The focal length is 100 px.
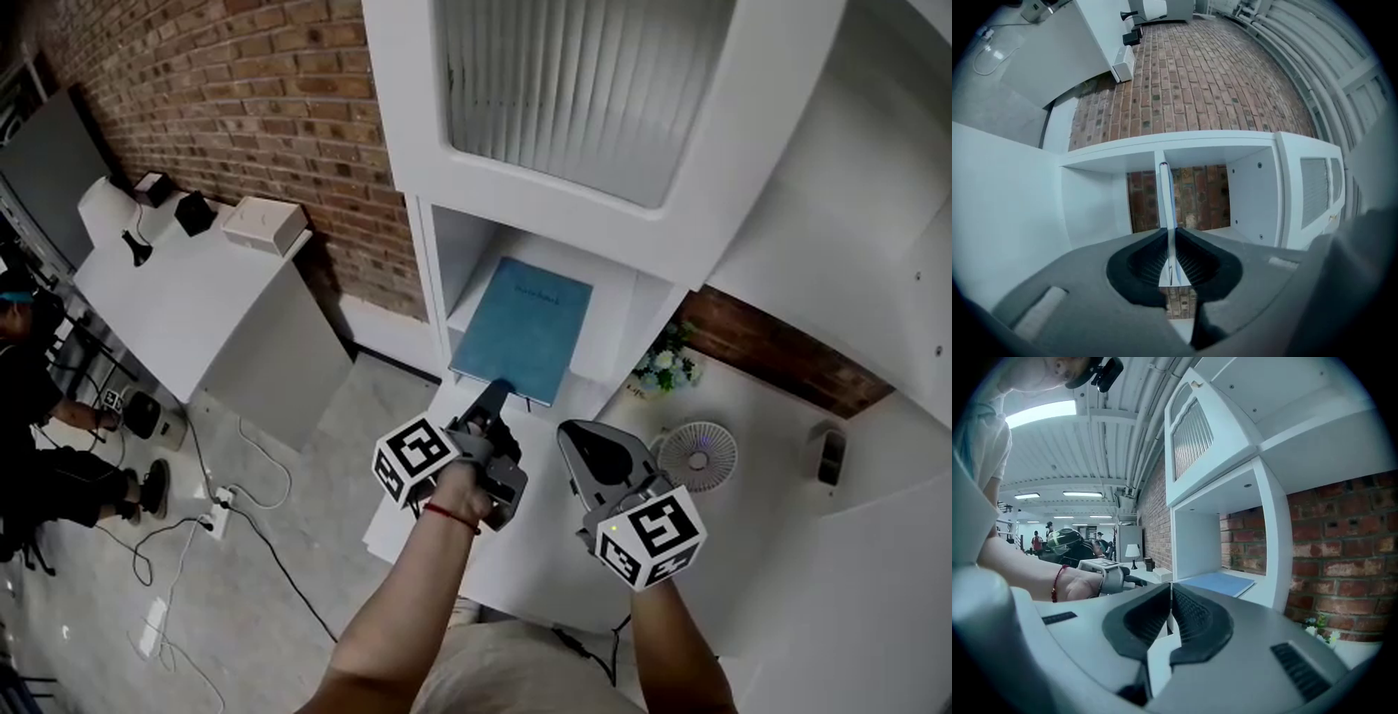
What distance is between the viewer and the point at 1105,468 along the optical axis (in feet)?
6.733

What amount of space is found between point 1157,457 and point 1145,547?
1818 mm

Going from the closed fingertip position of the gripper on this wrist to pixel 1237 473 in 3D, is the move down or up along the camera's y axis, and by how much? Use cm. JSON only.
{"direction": "up", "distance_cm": 14.8}

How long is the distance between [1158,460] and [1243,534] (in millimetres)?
1712

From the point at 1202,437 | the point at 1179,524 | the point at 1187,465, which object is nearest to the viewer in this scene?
the point at 1202,437

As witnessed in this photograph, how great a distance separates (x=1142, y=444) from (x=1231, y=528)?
1.836 meters

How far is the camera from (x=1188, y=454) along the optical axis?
242 millimetres

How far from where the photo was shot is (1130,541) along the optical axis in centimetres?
220.3

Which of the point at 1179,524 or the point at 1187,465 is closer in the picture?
the point at 1187,465

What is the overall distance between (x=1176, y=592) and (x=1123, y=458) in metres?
2.662

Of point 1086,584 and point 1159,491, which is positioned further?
point 1159,491

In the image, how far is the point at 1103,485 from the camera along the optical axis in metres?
2.432

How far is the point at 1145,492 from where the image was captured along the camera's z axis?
2.347 metres

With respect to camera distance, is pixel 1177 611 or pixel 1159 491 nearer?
pixel 1177 611

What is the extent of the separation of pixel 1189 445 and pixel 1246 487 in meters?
0.188

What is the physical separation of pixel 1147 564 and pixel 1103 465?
7.889ft

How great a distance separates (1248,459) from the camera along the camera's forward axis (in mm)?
117

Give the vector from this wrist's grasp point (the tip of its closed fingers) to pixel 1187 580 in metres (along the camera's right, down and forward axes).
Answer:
(0.050, 0.092, 0.194)

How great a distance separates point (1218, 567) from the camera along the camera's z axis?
0.412 metres

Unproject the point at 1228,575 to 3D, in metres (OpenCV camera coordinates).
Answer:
(0.188, 0.145, 0.321)

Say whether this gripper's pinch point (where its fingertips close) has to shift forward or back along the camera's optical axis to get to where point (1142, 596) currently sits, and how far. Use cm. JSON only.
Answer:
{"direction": "back", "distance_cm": 3.2}

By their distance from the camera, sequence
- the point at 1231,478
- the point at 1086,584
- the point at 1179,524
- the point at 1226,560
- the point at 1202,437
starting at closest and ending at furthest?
the point at 1086,584, the point at 1231,478, the point at 1202,437, the point at 1179,524, the point at 1226,560

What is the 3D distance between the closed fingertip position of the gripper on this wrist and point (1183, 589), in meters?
0.021

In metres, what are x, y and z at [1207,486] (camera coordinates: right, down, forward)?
(0.072, -0.097, 0.201)

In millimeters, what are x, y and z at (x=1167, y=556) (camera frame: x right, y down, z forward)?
(-62, 275, 1205)

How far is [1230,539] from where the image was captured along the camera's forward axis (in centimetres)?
47.6

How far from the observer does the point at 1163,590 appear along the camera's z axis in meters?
0.094
